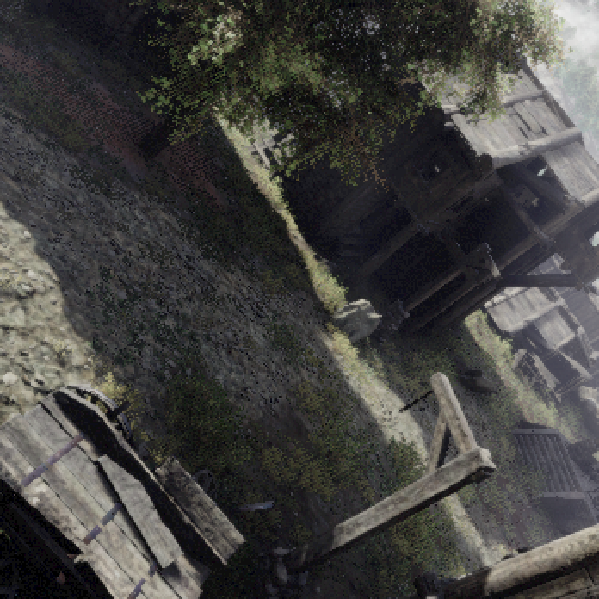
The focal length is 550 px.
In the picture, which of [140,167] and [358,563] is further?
[140,167]

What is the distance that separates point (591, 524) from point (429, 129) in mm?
16965

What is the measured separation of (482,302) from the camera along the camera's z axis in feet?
82.4

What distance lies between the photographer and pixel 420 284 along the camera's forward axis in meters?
23.9

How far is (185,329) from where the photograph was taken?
11.5 meters

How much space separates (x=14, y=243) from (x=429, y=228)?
554 inches

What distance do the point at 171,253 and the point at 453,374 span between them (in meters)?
15.4

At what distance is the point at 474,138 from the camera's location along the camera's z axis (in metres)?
17.7

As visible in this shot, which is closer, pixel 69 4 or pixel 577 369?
pixel 69 4

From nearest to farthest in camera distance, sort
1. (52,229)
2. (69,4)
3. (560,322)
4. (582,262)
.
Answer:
(52,229) < (69,4) < (582,262) < (560,322)

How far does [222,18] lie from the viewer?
769 cm

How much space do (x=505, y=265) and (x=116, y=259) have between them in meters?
14.3

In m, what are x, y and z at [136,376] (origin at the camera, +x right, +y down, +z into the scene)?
(-2.70, 1.31, 9.54)

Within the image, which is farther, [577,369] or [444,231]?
[577,369]

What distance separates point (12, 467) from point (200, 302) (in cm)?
691

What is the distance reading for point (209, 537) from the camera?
23.1ft

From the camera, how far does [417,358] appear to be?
2147cm

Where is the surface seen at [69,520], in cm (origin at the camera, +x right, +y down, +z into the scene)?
(-245, 240, 609)

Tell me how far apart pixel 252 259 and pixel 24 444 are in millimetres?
10319

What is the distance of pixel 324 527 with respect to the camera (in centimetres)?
1089

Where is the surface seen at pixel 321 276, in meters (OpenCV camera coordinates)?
(0.80, -0.75, 18.49)

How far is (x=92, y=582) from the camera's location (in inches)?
215

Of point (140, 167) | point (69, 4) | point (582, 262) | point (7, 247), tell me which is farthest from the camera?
point (582, 262)
